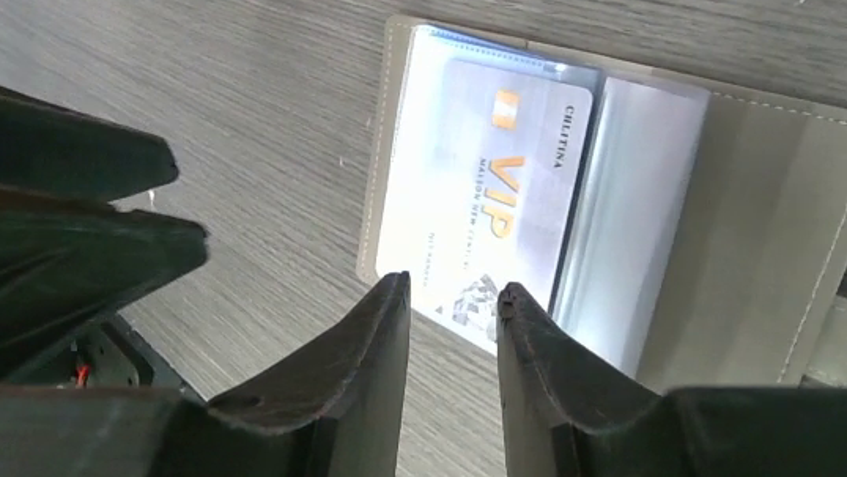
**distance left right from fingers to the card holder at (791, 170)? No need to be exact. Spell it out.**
Right eighty-five millimetres

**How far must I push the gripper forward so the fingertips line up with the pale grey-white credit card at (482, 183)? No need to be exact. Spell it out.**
Fifty-four millimetres

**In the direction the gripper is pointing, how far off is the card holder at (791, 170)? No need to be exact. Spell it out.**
Twenty-five millimetres

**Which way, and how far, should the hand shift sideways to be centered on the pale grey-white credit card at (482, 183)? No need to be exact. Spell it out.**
Right nine millimetres

